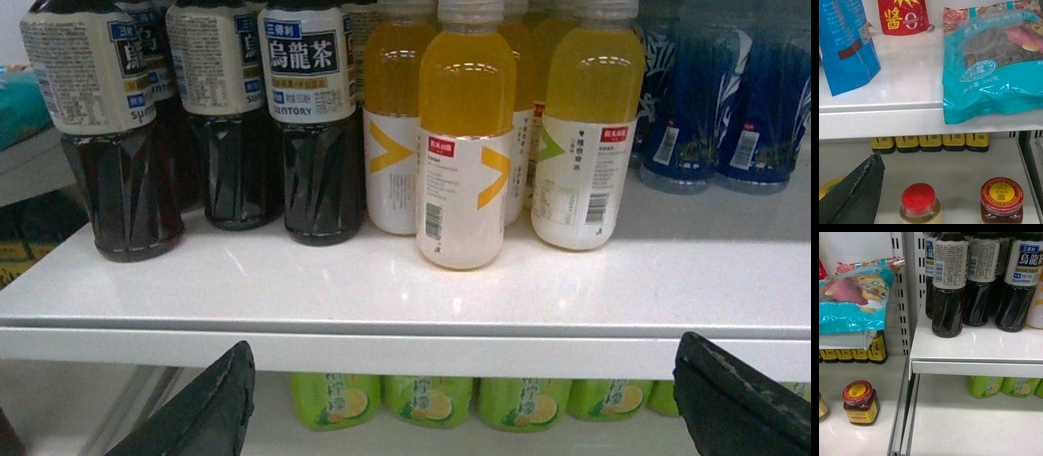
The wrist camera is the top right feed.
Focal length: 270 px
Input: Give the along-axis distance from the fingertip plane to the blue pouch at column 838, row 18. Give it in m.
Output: Roughly 0.220 m.
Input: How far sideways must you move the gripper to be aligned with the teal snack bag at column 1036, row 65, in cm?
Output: Right: 6.3 cm.
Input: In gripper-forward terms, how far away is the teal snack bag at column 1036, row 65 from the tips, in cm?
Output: Roughly 18.4 cm.
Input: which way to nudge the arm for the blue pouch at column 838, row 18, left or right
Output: Left.
